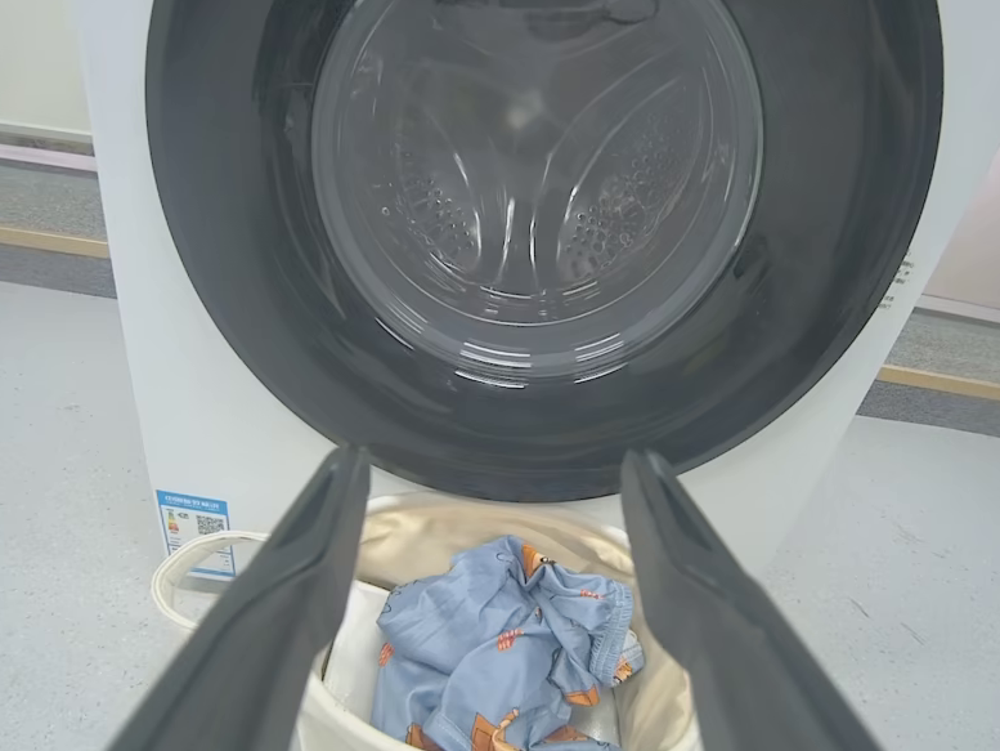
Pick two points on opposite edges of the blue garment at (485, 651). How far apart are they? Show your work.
Actual size ≈ 19.7 cm
Edges: (388, 642), (640, 667)
Size in pixels = √((640 - 388)² + (667 - 642)²) = 253 px
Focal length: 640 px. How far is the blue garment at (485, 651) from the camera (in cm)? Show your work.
Depth = focal length · actual size / size in pixels = 640 · 19.7 / 253 = 49.8 cm
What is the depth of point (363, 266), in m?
0.489
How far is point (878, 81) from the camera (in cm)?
36.3
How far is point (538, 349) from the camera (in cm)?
53.2
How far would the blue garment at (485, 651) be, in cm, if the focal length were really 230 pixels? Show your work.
Depth = focal length · actual size / size in pixels = 230 · 19.7 / 253 = 17.9 cm
